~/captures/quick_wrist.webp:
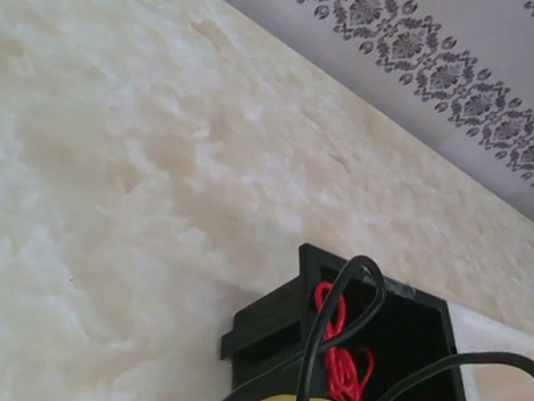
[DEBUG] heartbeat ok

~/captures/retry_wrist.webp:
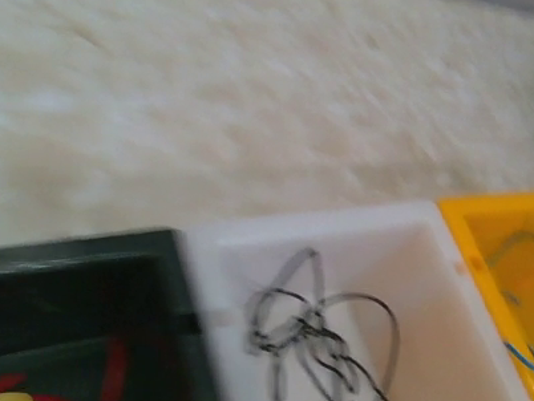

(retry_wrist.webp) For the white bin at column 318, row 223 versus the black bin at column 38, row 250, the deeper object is the white bin.
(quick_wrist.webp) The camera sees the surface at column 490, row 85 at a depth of 21.9 inches.
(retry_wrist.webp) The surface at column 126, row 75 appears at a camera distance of 12.2 inches.
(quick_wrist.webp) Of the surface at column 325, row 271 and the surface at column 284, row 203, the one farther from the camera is the surface at column 284, row 203.
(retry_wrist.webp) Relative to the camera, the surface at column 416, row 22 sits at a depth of 18.5 inches.
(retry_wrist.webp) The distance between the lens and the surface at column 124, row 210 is 10.4 inches.
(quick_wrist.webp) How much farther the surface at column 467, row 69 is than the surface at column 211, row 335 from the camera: 9.6 inches.
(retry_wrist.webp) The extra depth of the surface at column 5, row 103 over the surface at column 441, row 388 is 2.1 inches.
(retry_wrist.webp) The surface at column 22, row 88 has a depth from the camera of 11.0 inches.
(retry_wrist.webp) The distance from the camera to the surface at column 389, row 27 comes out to 17.6 inches.
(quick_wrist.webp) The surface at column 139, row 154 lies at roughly 13.0 inches from the camera.
